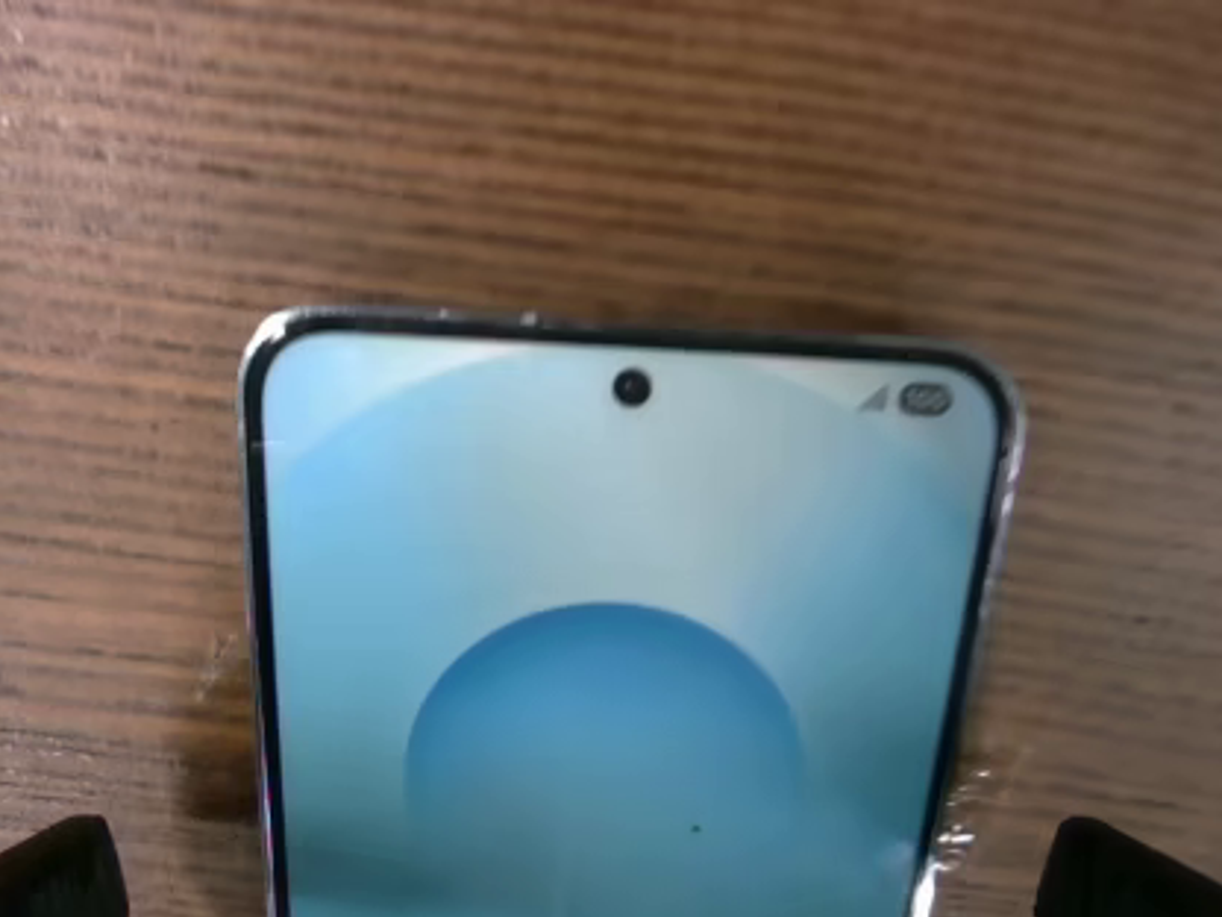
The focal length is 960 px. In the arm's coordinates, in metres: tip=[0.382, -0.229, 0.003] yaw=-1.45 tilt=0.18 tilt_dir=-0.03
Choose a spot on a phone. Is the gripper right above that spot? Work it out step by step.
Phone: at (627, 542)
Spot straight below the gripper: (581, 841)
Error right in the picture ≈ 0.004 m
Error up in the picture ≈ 0.033 m
Picture right, in the arm's axes = (cos(yaw), sin(yaw)) = (cos(-1.45), sin(-1.45)) = (0.121, -0.993)
Picture up, in the arm's axes = (-sin(yaw), cos(yaw)) = (0.993, 0.121)
Move = error right × picture right + error up × picture up = 0.004 × (0.121, -0.993) + 0.033 × (0.993, 0.121) = (0.033, 0.000) m
Target = tip + move = (0.382, -0.229) + (0.033, 0.000) = (0.415, -0.229) m
Distance to move = √(0.033² + 0.000²) = 0.033 m
Lined up (within 0.02 m)? 0.033 ≥ 0.02, so no
